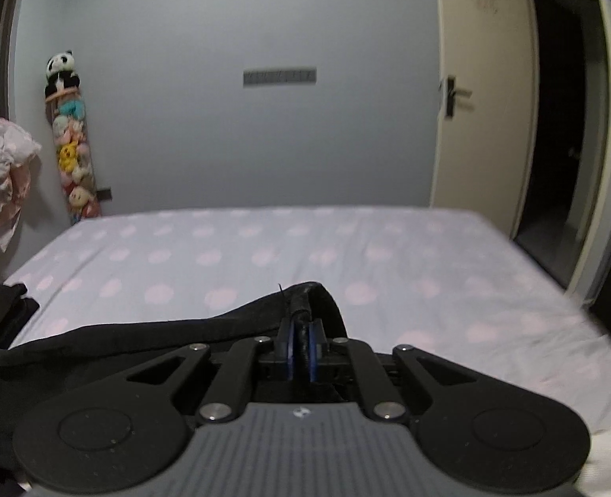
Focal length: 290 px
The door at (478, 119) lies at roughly 4.5ft from the camera.
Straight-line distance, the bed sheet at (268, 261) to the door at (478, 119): 4.9ft.
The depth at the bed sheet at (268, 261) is 2.3ft.
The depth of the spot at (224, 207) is 5.8ft.
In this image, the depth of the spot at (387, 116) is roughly 4.9ft.
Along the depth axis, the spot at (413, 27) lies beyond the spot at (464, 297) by 2.1ft.
